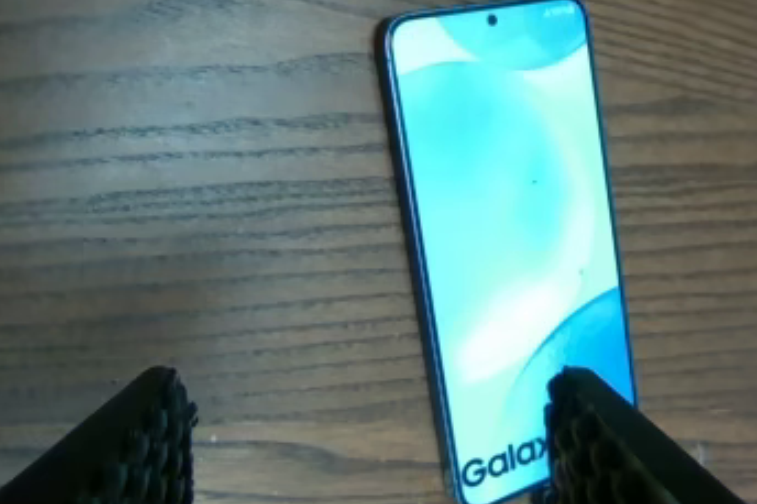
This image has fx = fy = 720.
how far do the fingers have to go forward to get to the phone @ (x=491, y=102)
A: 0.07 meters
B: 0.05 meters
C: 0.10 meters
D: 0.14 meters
D: 0.14 meters
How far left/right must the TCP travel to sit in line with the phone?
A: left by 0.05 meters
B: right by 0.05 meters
B: right by 0.05 meters
